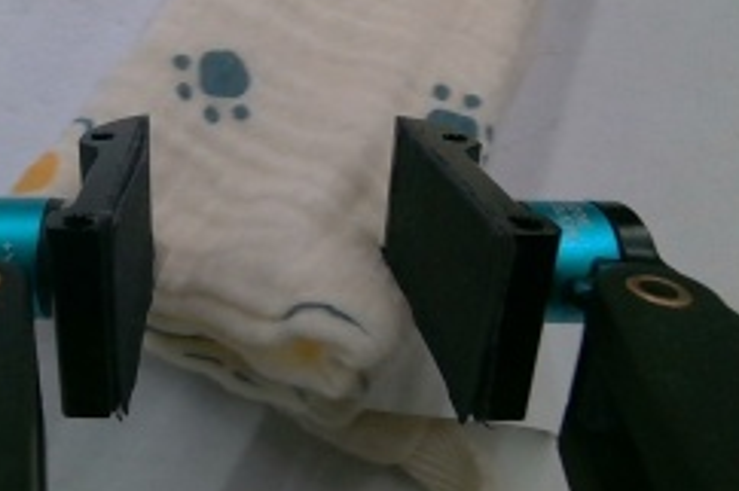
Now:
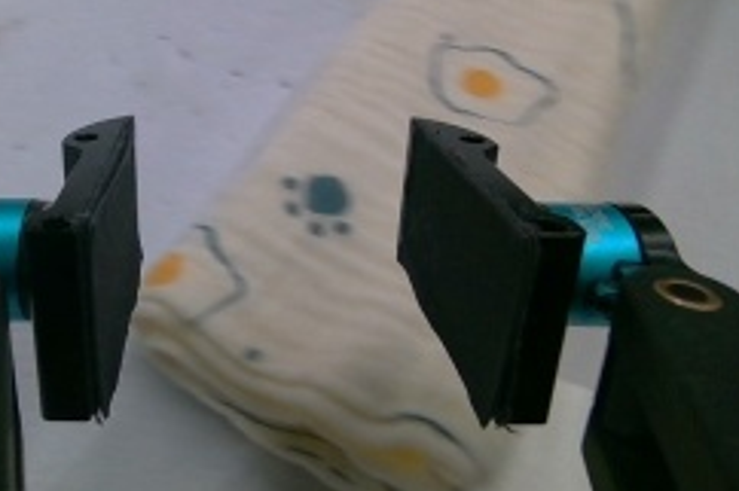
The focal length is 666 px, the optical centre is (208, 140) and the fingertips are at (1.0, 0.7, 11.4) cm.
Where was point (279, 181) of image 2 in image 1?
[169, 60]
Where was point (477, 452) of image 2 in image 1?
[376, 329]
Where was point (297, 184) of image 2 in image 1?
[189, 62]
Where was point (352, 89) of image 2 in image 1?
out of view
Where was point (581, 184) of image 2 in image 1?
[510, 32]
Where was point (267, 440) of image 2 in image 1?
[163, 349]
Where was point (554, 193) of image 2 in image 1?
[480, 48]
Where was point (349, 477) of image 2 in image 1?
[253, 380]
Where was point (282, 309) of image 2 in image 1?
[171, 211]
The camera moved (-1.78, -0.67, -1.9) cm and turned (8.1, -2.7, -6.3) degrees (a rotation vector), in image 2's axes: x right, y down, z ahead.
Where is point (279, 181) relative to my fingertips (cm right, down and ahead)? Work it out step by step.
Same point in image 1: (169, 60)
Lens distortion: small
Without the rotation = (169, 60) rotated by (-8.1, 2.7, 6.3) degrees = (204, 152)
Disparity in x = 204 - 279 = -75 px
Pixels from centre = 204 - 208 = -4 px
Depth = (focal length * move right - pixels from centre * move ahead) / disparity = (666 * (-1.78) - (-4) * (-1.9)) / (-75) = (-1185.48 - 7.6) / (-75) = -1193.08 / (-75) = 15.9 cm
Right of the camera = (x - centre x) * depth / focal length = (279 - 208) * 15.9 / 666 = 1.7 cm
Down from the camera = (y - centre y) * depth / focal length = (181 - 140) * 15.9 / 666 = 1.0 cm
Offset = (right, down, depth) - fingertips = (1.7, 1.0, 15.9) - (1.0, 0.7, 11.4) = (0.7, 0.3, 4.5) cm
Between the fingers? no
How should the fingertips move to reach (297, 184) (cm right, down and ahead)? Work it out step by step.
Same point in image 1: (189, 62)
Lens distortion: small
Without the rotation = (189, 62) rotated by (-8.1, 2.7, 6.3) degrees = (224, 156)
Disparity in x = 224 - 297 = -73 px
Pixels from centre = 224 - 208 = 16 px
Depth = (focal length * move right - pixels from centre * move ahead) / disparity = (666 * (-1.78) - 16 * (-1.9)) / (-73) = (-1185.48 - (-30.4)) / (-73) = -1155.08 / (-73) = 15.8 cm
Right of the camera = (x - centre x) * depth / focal length = (297 - 208) * 15.8 / 666 = 2.1 cm
Down from the camera = (y - centre y) * depth / focal length = (184 - 140) * 15.8 / 666 = 1.0 cm
Offset = (right, down, depth) - fingertips = (2.1, 1.0, 15.8) - (1.0, 0.7, 11.4) = (1.1, 0.3, 4.4) cm
Between the fingers? no
